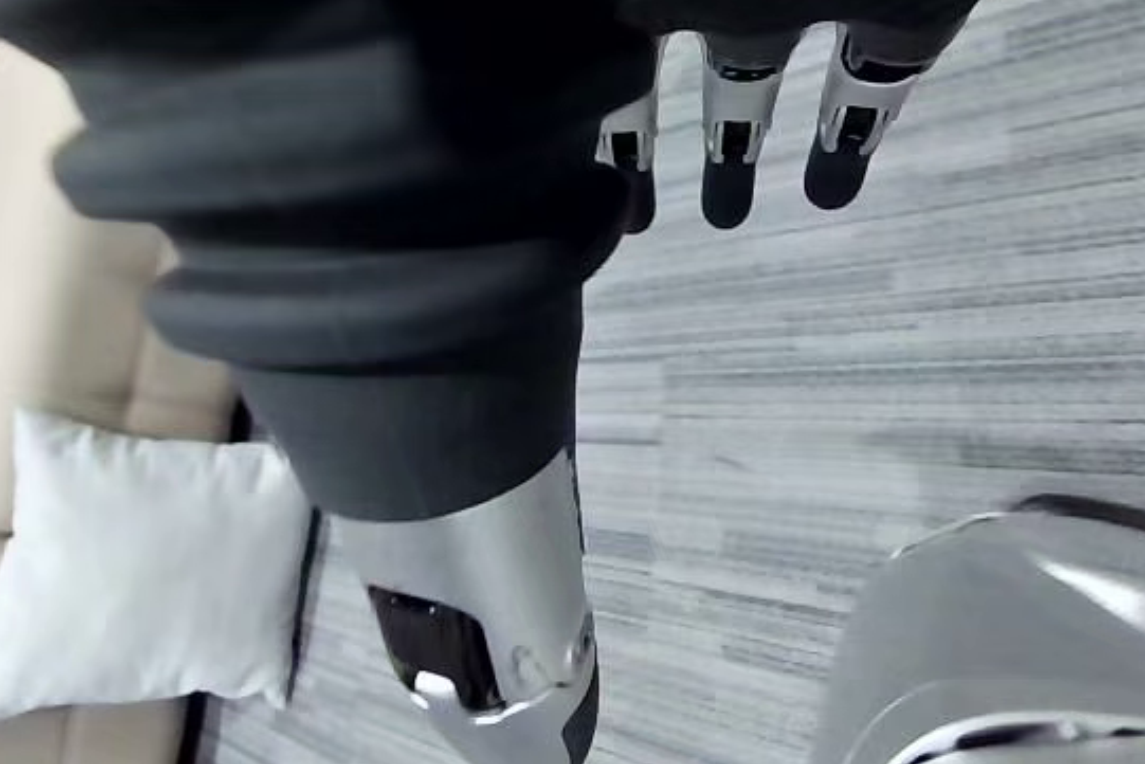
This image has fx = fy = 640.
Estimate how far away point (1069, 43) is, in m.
0.568
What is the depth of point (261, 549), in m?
0.948
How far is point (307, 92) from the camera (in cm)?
4.4
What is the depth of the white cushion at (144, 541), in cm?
84.3
